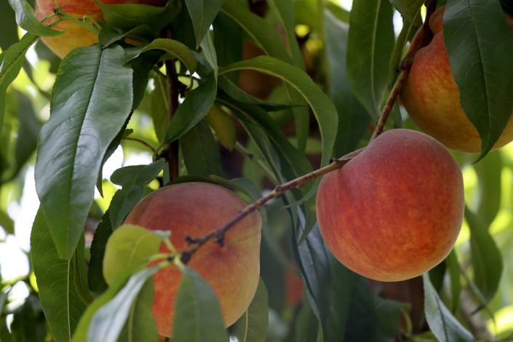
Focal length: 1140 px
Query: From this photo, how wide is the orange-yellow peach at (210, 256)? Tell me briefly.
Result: About 3 inches, judging by the image.
